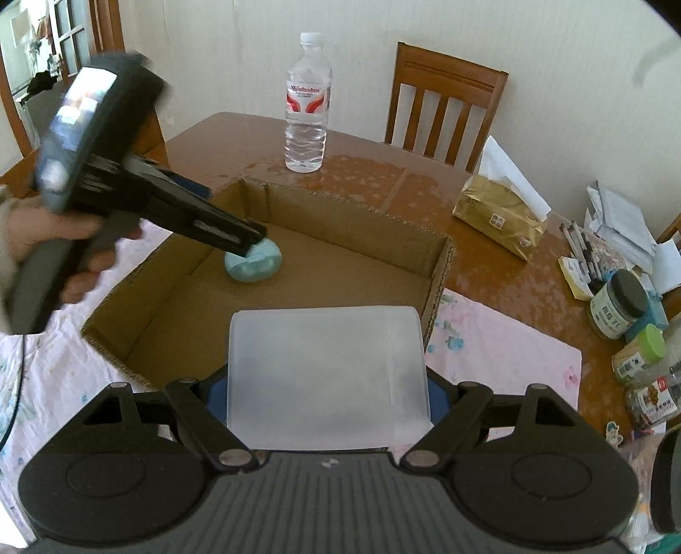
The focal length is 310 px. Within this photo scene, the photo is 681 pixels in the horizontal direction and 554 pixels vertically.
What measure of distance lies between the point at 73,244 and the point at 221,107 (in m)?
1.564

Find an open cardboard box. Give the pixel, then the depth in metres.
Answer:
(349, 212), 0.321 metres

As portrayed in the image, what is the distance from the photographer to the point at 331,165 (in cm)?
48.8

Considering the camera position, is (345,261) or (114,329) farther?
(345,261)

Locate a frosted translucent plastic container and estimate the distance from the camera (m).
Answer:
(325, 375), 0.111 m

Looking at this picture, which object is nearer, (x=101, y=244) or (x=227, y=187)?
(x=101, y=244)

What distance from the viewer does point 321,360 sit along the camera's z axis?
113 millimetres

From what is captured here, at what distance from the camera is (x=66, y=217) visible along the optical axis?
0.415ft

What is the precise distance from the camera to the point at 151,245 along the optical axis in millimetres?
360

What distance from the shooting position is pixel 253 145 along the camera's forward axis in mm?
526

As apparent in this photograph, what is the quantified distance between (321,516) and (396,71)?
3.842 feet

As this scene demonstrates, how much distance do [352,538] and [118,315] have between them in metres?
0.279

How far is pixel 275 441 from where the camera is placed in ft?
0.330

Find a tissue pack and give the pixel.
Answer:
[502, 217]

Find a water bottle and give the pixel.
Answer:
(307, 106)

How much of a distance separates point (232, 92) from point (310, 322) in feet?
5.182

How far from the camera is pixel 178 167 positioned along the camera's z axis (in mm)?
480

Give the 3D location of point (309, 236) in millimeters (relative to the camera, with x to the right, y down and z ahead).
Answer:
(-23, -65, 365)

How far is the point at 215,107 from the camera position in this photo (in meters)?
1.370

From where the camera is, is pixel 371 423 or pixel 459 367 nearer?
pixel 371 423

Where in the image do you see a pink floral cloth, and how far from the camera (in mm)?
[502,345], 301 mm

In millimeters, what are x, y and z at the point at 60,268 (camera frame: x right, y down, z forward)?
(-174, -15, 150)
